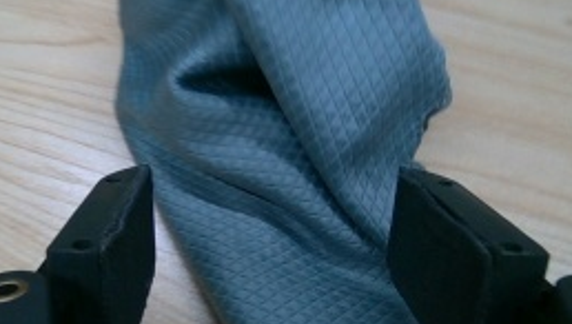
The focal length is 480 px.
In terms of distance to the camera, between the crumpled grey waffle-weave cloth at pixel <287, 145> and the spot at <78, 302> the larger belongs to the crumpled grey waffle-weave cloth at pixel <287, 145>.
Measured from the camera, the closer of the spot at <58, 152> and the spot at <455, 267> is the spot at <455, 267>.
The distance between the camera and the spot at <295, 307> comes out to 9.5 centimeters.
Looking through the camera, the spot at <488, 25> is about 18.1 centimeters away.
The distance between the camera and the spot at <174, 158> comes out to 12.0 centimeters.
